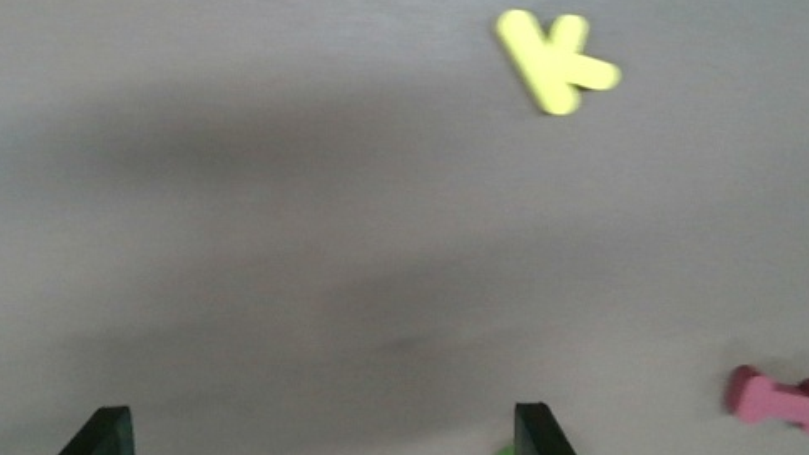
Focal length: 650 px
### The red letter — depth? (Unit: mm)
around 207 millimeters

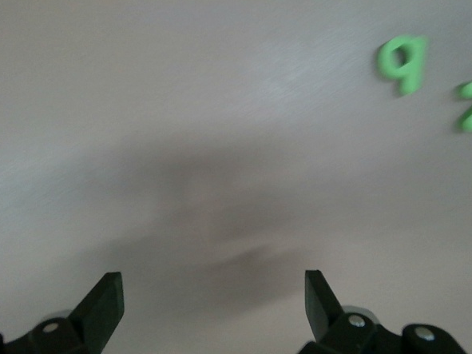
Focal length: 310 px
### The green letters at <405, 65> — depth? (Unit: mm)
around 189 millimeters

